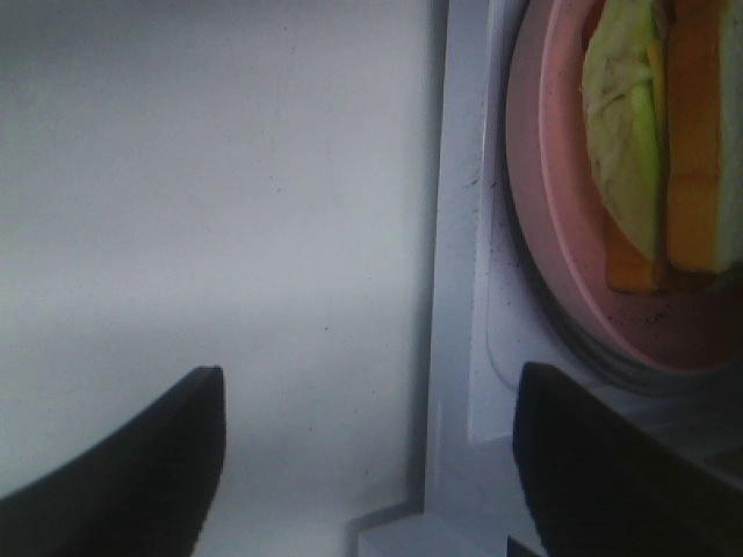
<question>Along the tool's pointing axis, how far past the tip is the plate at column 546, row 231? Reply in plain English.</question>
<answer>4.0 in from the fingertips.</answer>
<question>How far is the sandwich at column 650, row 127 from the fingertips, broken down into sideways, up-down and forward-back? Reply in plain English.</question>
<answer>You'd move 4.8 in right, 1.4 in up and 5.7 in forward.</answer>
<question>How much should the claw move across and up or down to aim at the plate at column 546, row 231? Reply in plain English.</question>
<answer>That's 2.6 in right and 0.2 in up.</answer>
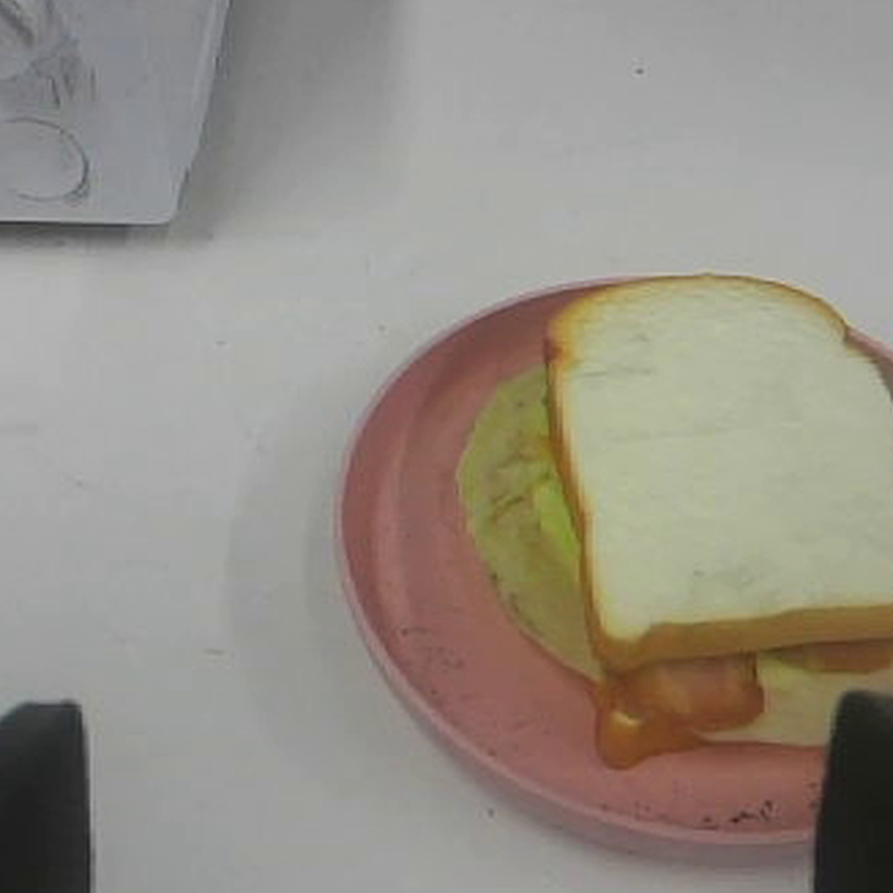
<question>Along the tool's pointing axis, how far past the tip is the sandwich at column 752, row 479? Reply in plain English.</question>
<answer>10.3 in from the fingertips.</answer>
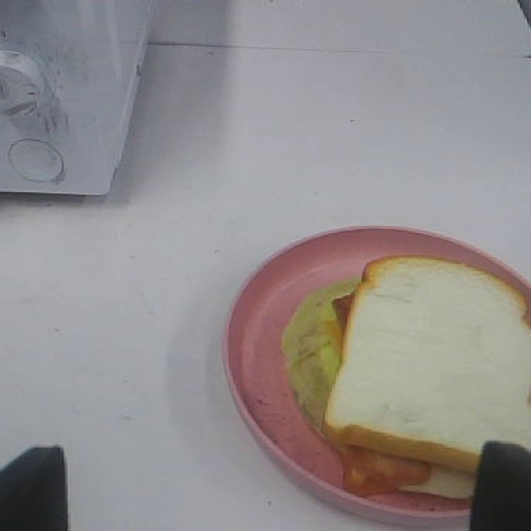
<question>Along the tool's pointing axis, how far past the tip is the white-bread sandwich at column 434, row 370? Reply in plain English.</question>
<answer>9.4 in from the fingertips.</answer>
